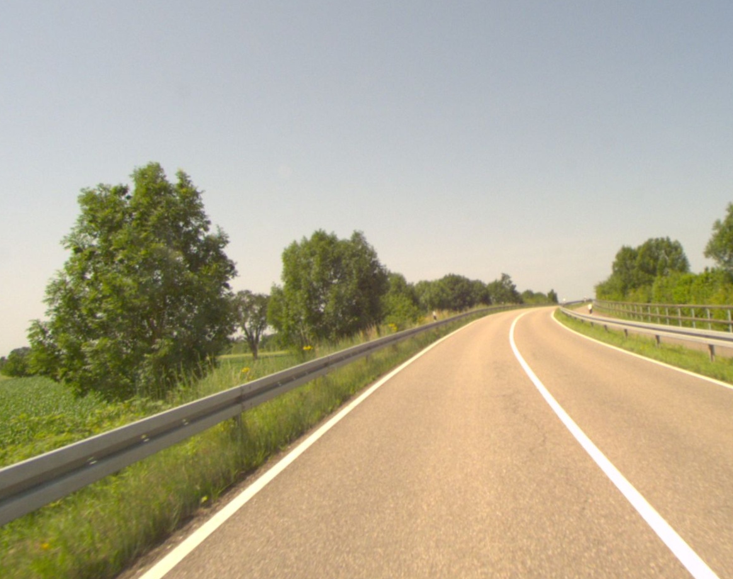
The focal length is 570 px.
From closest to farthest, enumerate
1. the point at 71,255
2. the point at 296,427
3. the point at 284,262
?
the point at 296,427
the point at 71,255
the point at 284,262

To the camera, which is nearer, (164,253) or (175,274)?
(164,253)

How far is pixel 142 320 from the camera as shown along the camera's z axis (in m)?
13.8

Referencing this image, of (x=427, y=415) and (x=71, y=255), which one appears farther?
(x=71, y=255)

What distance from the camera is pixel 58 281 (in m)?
13.7

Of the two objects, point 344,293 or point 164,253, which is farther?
point 344,293

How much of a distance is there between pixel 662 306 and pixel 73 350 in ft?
95.0

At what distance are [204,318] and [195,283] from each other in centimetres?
77

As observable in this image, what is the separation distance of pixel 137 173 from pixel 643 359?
12566 millimetres

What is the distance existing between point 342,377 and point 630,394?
6934 mm

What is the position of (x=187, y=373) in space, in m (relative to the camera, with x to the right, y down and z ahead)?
(-3.83, 1.90, 13.47)

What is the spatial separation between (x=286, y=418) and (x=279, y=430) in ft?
4.85

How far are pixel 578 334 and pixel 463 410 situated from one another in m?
16.1

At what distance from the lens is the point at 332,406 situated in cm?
960

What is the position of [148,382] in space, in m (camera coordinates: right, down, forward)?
(-4.35, 1.93, 12.59)

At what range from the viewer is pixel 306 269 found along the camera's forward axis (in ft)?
92.9

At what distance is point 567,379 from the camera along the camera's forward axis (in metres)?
10.8

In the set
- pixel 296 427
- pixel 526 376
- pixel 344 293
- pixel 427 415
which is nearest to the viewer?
pixel 296 427

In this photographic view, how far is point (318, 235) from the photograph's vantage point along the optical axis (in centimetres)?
2907

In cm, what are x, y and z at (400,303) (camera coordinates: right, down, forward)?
(255, 99, 3961)

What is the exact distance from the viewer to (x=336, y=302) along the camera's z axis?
1051 inches

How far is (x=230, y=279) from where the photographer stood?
14.7m

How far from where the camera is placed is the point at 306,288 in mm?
27060
